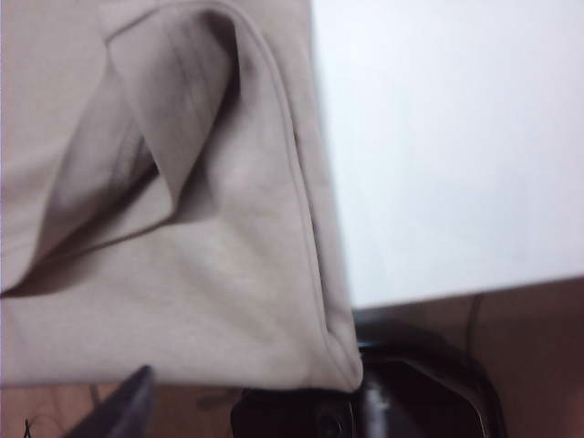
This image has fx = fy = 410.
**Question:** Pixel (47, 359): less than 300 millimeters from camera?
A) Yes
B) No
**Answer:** A

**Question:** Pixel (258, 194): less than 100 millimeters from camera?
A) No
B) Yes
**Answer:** A

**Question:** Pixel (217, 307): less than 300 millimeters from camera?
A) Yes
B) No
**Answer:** A

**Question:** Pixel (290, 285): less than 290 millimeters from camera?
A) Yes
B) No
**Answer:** A

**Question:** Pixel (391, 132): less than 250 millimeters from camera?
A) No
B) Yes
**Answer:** B

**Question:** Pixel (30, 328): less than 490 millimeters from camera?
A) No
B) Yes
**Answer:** B

